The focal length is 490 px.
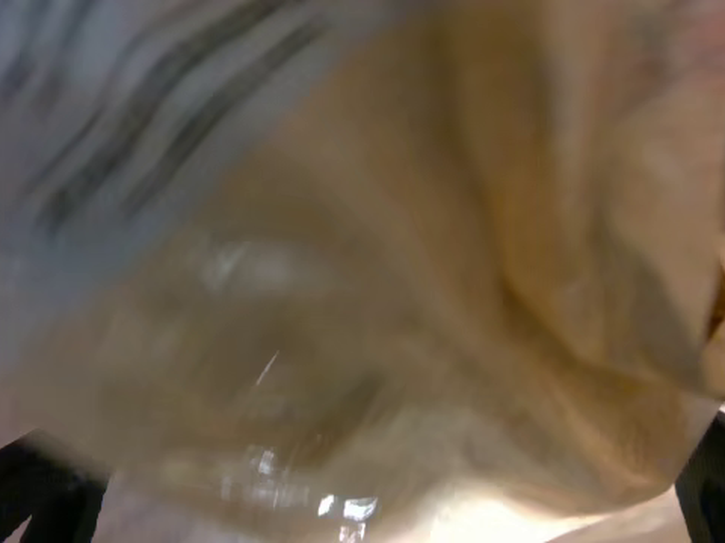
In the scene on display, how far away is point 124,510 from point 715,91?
0.18 m

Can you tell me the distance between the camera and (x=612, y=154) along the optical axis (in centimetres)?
11.2

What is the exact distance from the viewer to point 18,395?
0.12 m

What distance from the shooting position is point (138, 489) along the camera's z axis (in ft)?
0.41

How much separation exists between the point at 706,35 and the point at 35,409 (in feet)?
0.57

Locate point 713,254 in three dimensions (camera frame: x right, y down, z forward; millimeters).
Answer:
(95, -5, 124)

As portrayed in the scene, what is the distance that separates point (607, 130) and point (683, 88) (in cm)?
2.1

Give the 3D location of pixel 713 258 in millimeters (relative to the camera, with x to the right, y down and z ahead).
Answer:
(95, -3, 125)

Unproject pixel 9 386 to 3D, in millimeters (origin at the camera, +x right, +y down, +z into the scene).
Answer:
(-78, 26, 115)

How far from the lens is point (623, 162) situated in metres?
0.11

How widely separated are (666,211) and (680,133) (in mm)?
19

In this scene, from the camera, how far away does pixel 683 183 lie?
117 mm

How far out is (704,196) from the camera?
0.12 metres

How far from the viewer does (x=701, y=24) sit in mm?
104

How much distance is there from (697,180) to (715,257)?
2.3cm

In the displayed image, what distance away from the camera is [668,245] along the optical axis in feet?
0.40

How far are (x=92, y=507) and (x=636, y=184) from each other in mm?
135

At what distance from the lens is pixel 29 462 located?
7.6cm
